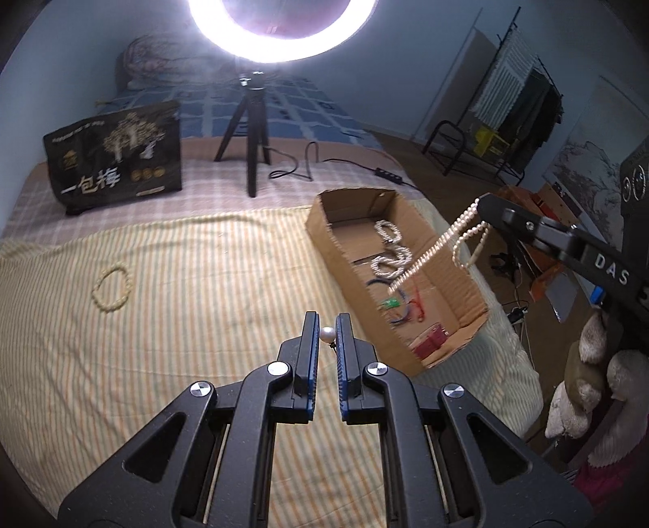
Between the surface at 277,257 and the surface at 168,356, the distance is 184 millimetres.
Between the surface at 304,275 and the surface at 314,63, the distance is 1606 millimetres.
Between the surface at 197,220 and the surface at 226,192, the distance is 85 millimetres.
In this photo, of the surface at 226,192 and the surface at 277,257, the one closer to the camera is the surface at 277,257.
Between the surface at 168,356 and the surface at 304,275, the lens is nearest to the surface at 168,356.
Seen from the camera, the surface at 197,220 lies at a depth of 314 millimetres.
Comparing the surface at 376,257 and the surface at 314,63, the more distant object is the surface at 314,63.
